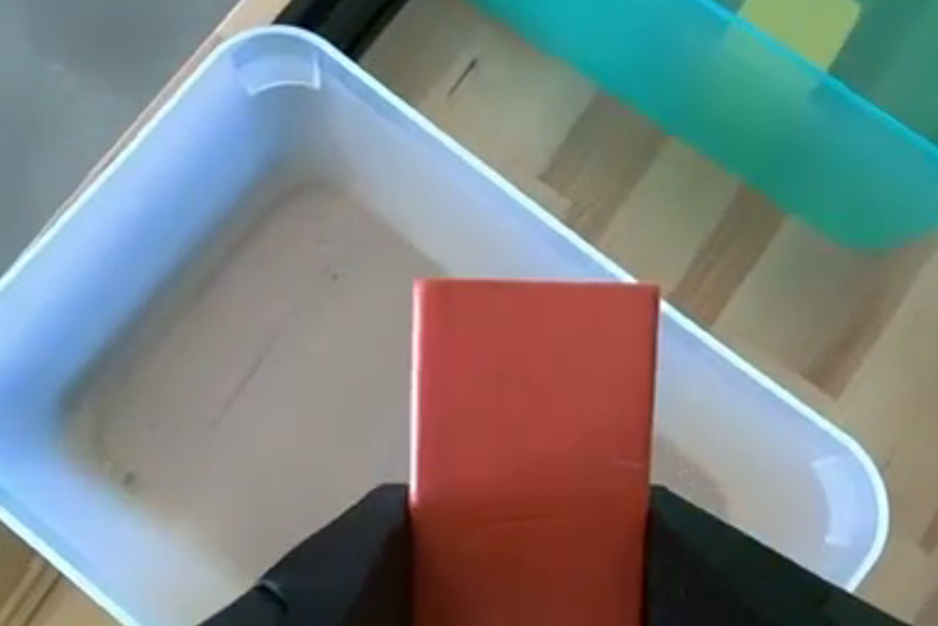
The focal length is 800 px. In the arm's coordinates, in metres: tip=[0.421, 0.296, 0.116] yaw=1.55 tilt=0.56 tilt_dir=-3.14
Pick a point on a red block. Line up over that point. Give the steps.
Red block: at (531, 516)
Going straight down, the gripper lands at: (531, 526)
Gap right in the image ≈ -0.001 m
Gap up in the image ≈ 0.000 m
Image right, in the arm's axes = (cos(yaw), sin(yaw)) = (cos(1.55), sin(1.55)) = (0.021, 1.000)
Image up, in the arm's axes = (-sin(yaw), cos(yaw)) = (-1.000, 0.021)
Move = gap right · image right + gap up · image up = -0.001 · (0.021, 1.000) + 0.000 · (-1.000, 0.021) = (0.000, -0.001) m
New position = tip + move = (0.421, 0.296) + (0.000, -0.001) = (0.421, 0.295) m
Length of the move = √(0.000² + (-0.001)²) = 0.001 m
Lined up before moving (within 0.02 m)? 0.001 < 0.02, so yes
